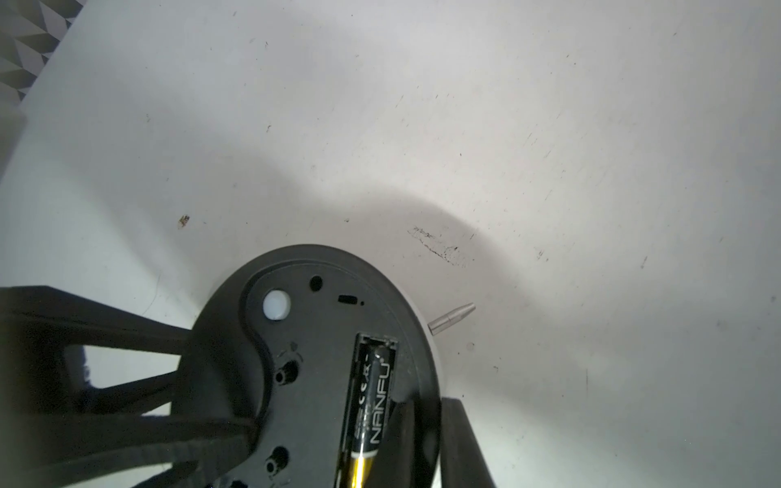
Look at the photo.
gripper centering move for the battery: left by 12 mm, then down by 2 mm
